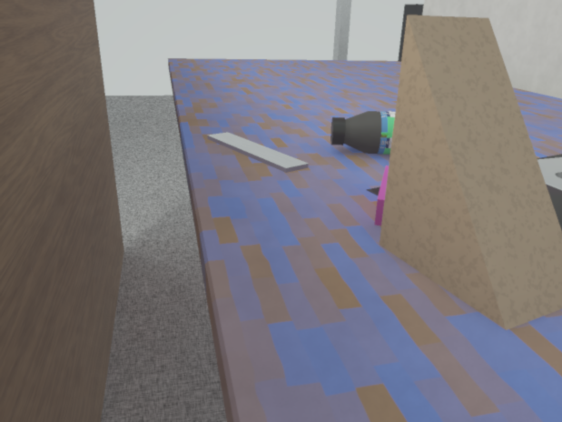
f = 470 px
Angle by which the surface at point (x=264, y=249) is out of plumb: 90°
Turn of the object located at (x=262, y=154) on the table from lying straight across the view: 52°
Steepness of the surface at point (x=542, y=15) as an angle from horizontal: 90°
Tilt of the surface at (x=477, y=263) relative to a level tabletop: 90°
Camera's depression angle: 23°
